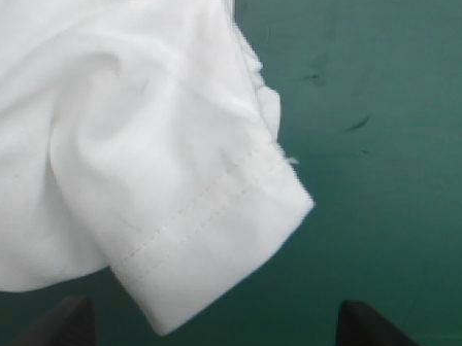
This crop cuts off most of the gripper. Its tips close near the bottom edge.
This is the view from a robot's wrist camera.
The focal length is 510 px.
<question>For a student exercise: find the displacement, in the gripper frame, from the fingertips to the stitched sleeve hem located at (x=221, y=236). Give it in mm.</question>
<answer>2 mm right, 17 mm up and 20 mm forward in the gripper frame.</answer>
